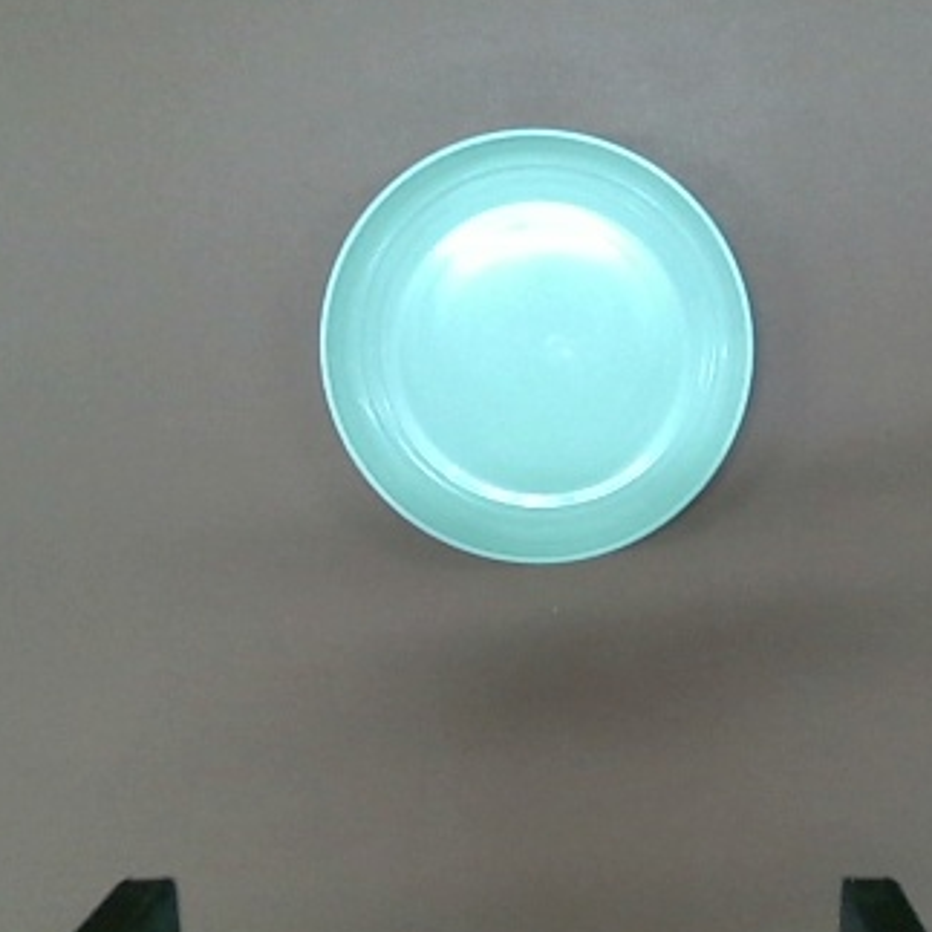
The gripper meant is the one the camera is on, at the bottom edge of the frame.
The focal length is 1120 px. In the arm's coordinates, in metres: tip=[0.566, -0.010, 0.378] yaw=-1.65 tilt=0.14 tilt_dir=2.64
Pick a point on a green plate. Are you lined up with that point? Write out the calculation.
Green plate: at (538, 347)
Spot straight below the gripper: (606, 441)
Gap right in the image ≈ -0.032 m
Gap up in the image ≈ 0.044 m
Image right, in the arm's axes = (cos(yaw), sin(yaw)) = (cos(-1.65), sin(-1.65)) = (-0.079, -0.997)
Image up, in the arm's axes = (-sin(yaw), cos(yaw)) = (0.997, -0.079)
Move = gap right × image right + gap up × image up = -0.032 × (-0.079, -0.997) + 0.044 × (0.997, -0.079) = (0.046, 0.028) m
New position = tip + move = (0.566, -0.010) + (0.046, 0.028) = (0.612, 0.018) m
Distance to move = √(0.046² + 0.028²) = 0.054 m
Lined up (within 0.02 m)? 0.054 ≥ 0.02, so no
